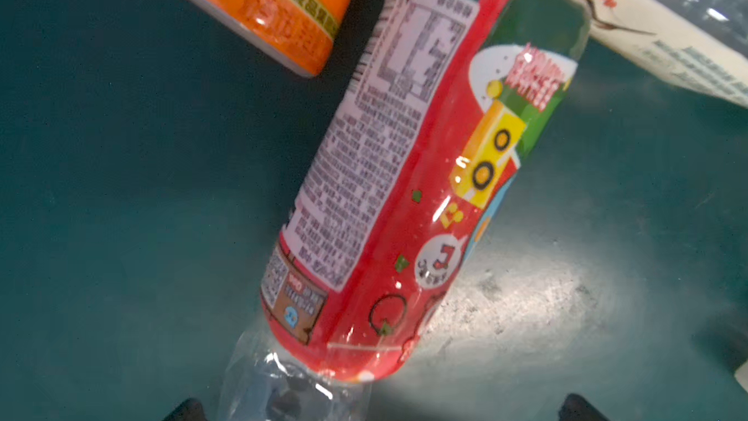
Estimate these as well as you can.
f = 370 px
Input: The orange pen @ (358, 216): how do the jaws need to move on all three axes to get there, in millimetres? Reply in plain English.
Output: I can't find the orange pen in this picture.
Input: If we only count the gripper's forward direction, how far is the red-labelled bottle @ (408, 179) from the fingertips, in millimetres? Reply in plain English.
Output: Approximately 30 mm.
